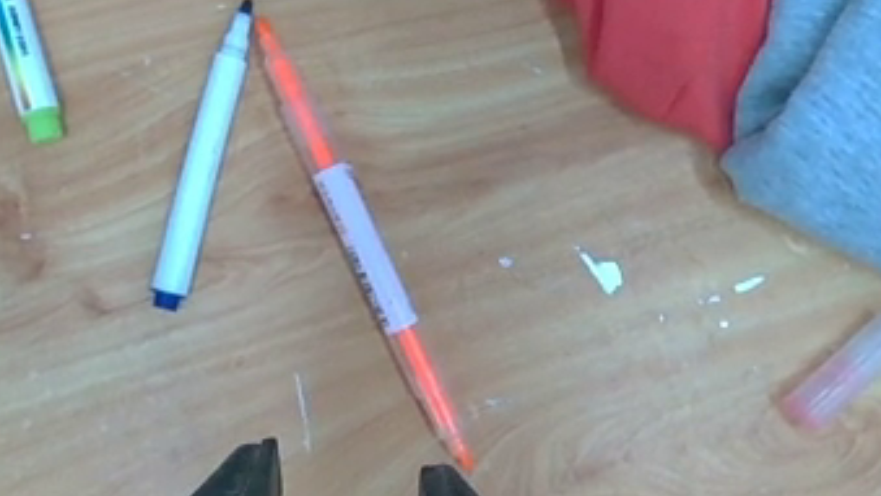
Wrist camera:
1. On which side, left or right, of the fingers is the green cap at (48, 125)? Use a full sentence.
To line up with the green cap at (48, 125), the gripper must shift left.
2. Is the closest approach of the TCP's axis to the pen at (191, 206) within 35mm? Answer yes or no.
No
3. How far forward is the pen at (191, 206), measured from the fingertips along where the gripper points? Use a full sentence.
The forward offset of the pen at (191, 206) from the gripper's fingertips along the gripper's pointing direction is 124mm.
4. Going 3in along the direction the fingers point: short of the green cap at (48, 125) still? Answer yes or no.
Yes
